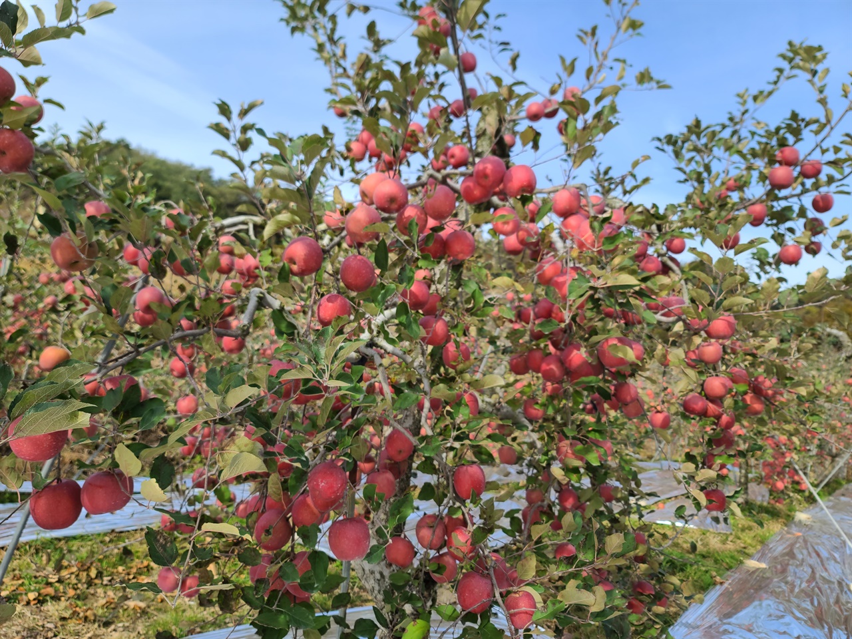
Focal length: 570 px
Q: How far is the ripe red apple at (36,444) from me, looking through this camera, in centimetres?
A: 88.7 centimetres
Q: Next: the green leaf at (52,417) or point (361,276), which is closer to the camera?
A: the green leaf at (52,417)
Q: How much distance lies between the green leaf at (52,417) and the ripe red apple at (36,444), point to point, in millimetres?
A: 210 millimetres
